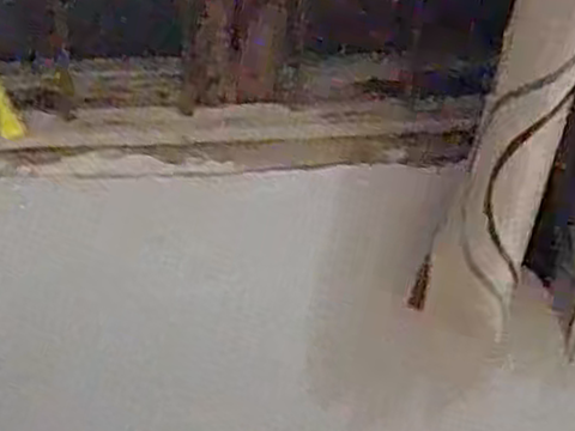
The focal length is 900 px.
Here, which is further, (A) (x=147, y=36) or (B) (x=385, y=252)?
(B) (x=385, y=252)

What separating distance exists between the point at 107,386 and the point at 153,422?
0.259 feet

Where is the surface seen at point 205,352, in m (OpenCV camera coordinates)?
(-0.103, 0.173, 1.136)

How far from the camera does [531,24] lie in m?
0.772

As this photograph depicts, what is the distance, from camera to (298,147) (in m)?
1.006

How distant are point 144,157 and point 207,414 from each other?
0.377 meters

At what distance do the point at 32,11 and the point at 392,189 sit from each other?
0.439 meters

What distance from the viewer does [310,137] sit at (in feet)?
3.292

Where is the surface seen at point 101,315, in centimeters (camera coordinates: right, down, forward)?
(-22.6, 12.2, 108.9)

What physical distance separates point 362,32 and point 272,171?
181 mm

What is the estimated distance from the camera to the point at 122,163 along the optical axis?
0.975m

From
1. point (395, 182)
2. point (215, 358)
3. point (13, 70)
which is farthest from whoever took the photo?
point (215, 358)

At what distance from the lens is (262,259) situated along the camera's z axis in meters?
1.080

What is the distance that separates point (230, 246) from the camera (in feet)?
3.482

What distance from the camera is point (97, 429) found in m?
1.151

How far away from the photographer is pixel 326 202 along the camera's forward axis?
3.408 feet

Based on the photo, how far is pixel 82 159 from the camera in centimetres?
96.1

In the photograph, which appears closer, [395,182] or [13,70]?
[13,70]

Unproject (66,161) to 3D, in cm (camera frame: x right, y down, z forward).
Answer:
(-23.6, -5.8, 95.2)

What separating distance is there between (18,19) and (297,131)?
1.045ft

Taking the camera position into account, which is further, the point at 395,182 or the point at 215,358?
the point at 215,358

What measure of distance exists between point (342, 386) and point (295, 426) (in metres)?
0.081

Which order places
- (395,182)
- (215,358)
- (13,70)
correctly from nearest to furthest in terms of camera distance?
1. (13,70)
2. (395,182)
3. (215,358)
